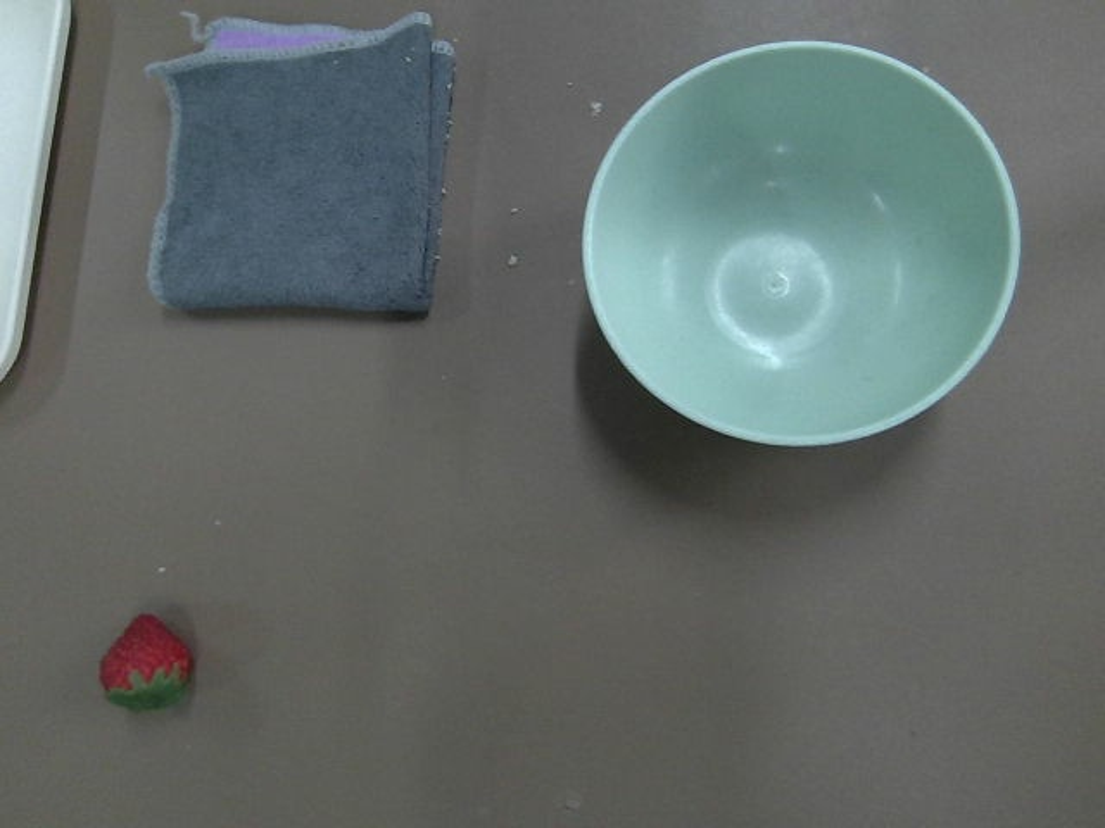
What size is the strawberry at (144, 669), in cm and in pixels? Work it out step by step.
Actual span: about 3.3 cm
Edge pixels: (116, 641), (176, 701)
Span in the image = sqrt((176 - 116)^2 + (701 - 641)^2) = 85 px
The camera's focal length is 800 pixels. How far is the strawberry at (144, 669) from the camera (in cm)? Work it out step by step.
Depth = focal length * actual span / span in the image = 800 * 3.3 / 85 = 31.1 cm
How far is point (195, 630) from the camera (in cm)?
33.1
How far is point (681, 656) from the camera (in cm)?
29.8
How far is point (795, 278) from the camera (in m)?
0.302
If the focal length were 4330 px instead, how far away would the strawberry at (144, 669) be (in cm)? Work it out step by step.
Depth = focal length * actual span / span in the image = 4330 * 3.3 / 85 = 168.1 cm
